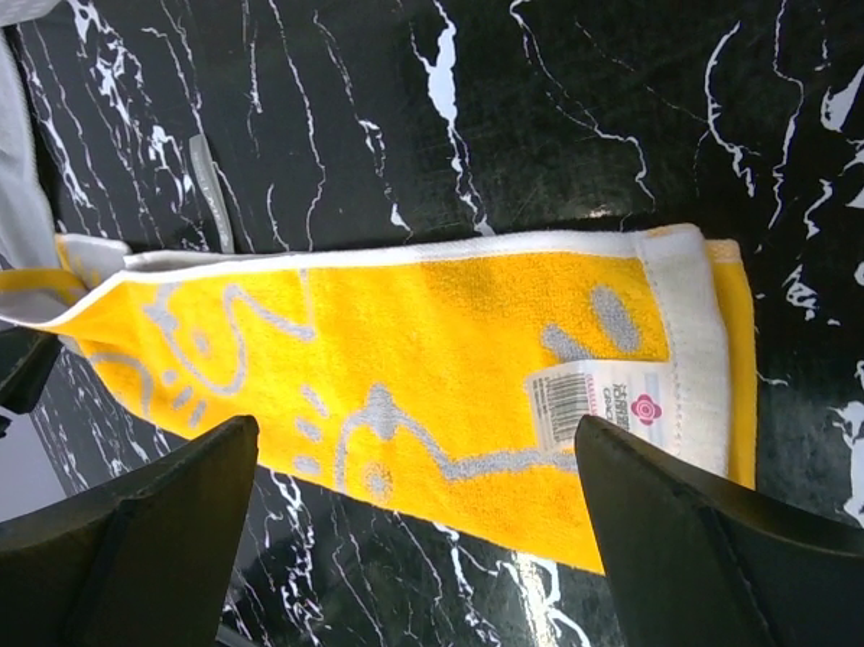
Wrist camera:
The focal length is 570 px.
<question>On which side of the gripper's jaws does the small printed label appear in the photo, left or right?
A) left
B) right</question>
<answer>B</answer>
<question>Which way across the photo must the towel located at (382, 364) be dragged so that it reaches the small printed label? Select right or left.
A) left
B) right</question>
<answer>B</answer>
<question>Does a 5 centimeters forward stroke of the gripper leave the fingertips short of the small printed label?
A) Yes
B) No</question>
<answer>B</answer>
